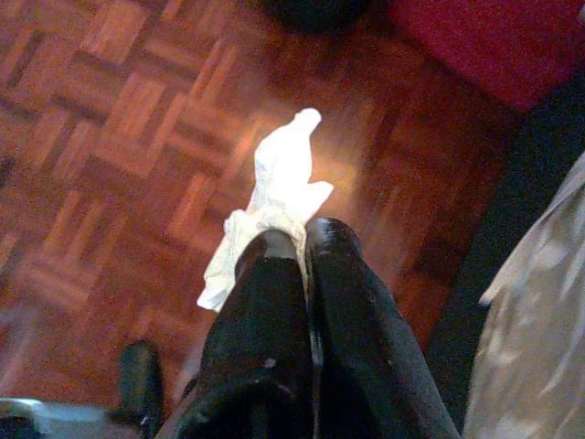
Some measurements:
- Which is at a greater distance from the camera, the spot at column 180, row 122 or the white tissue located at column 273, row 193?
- the spot at column 180, row 122
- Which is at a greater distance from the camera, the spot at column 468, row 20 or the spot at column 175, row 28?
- the spot at column 175, row 28
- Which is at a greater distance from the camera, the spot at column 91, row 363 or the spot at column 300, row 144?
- the spot at column 91, row 363
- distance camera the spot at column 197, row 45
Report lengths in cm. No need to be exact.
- 69 cm
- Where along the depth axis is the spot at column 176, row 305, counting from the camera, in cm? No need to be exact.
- 65 cm
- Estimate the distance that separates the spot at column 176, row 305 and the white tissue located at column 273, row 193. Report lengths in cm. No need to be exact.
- 60 cm
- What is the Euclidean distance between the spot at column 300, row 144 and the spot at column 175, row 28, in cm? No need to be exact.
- 70 cm
